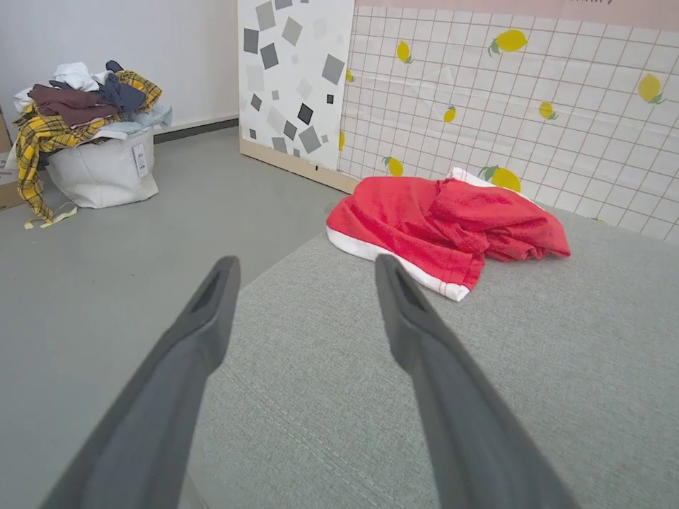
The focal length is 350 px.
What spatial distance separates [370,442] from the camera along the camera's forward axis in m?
0.234

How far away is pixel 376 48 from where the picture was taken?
103.9 centimetres

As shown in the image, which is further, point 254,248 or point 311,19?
point 311,19

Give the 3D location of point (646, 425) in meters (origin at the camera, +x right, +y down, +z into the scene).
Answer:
(0.203, 0.114, 0.248)

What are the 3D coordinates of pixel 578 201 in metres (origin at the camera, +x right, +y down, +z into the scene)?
(0.609, -0.136, 0.950)

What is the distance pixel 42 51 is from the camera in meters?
1.064

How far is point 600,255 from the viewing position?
416 mm

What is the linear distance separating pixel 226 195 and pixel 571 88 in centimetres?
105.7

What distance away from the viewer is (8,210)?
1.008 metres

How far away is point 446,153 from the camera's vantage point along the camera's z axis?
1074 millimetres

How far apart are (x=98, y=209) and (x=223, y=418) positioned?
1.137 meters

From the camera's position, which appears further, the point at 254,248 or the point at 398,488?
the point at 254,248

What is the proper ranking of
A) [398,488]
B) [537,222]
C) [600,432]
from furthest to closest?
1. [537,222]
2. [600,432]
3. [398,488]

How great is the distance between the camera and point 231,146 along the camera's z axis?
1.675 meters

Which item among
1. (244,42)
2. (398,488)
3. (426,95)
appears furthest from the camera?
(244,42)

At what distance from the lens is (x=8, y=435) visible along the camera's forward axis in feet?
1.621

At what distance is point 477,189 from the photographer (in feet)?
1.261

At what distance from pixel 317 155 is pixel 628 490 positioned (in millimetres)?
1257

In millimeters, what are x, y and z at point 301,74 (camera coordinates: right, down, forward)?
(-135, -649, 1208)

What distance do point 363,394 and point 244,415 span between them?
0.089 meters

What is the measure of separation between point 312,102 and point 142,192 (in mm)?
690

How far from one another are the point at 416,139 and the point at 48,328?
43.40 inches

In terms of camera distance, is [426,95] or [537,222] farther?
[426,95]
